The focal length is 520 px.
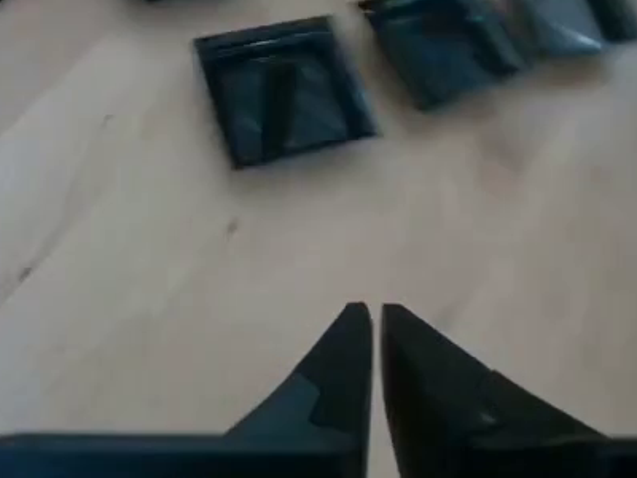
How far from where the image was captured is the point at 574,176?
234 millimetres

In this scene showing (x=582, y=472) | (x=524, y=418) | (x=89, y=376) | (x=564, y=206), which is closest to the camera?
(x=582, y=472)

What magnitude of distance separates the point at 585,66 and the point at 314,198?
0.160m

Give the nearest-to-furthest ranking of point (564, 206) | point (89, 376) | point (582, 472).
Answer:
point (582, 472)
point (89, 376)
point (564, 206)

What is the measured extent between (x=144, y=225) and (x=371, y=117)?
0.100m

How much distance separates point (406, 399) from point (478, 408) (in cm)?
2.0

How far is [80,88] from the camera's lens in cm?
20.8

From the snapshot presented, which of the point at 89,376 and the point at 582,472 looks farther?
the point at 89,376

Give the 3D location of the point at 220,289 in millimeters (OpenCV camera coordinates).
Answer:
(-36, 19, 192)

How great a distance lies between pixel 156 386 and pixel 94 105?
113 millimetres

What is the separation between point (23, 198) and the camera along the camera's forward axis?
19.0 cm

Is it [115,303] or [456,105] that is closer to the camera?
[115,303]

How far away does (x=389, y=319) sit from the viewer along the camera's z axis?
0.314 ft

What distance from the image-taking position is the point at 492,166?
22.9cm

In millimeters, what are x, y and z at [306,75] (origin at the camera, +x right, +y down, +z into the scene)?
(-5, -68, 216)

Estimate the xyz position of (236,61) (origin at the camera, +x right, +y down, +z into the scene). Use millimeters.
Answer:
(-34, -73, 213)

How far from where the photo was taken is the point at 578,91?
0.252m

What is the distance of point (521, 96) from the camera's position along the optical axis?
0.244 meters

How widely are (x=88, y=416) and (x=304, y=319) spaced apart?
81 millimetres

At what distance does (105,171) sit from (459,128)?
15.1cm

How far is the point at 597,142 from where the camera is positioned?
0.243 meters

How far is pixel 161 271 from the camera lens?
19.1 centimetres

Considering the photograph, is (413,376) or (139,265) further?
(139,265)
